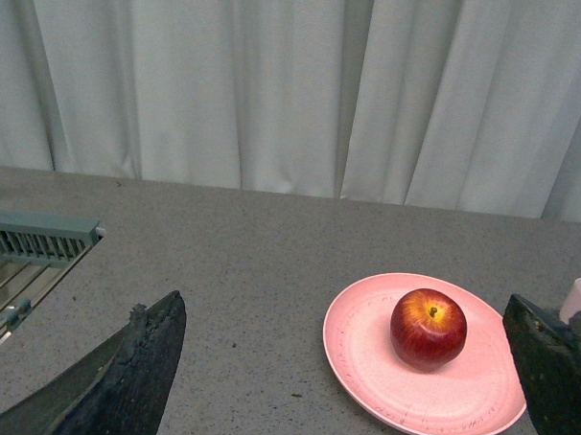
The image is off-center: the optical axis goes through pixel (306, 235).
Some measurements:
### From the spot where the gripper fingertips meet, where is the apple? I want three numbers in centimetres, along the camera axes x right, y down, z forward.
(11.2, 6.8, 28.4)

